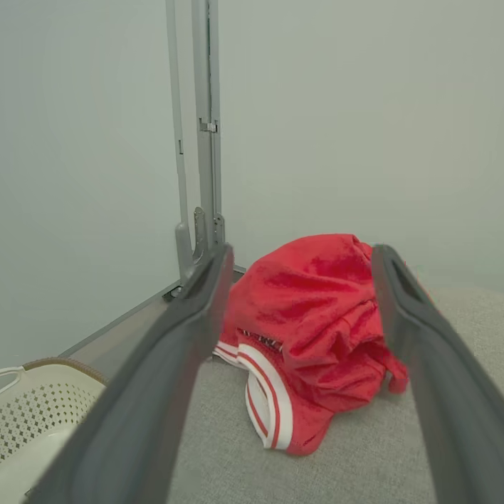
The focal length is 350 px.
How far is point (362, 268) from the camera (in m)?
0.31
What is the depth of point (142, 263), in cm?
85.7
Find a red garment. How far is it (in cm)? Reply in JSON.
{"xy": [312, 333], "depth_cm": 25.2}
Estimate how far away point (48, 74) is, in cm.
53.7
